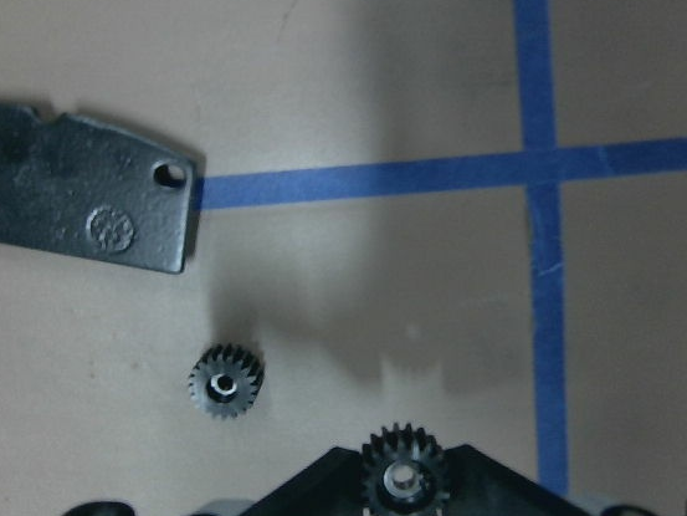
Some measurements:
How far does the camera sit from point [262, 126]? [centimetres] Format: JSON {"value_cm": 17.4}
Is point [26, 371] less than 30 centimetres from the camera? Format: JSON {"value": true}
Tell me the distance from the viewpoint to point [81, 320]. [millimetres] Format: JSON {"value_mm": 188}
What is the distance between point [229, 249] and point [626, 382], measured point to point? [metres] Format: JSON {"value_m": 0.135}
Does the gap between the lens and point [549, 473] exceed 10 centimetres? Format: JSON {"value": true}
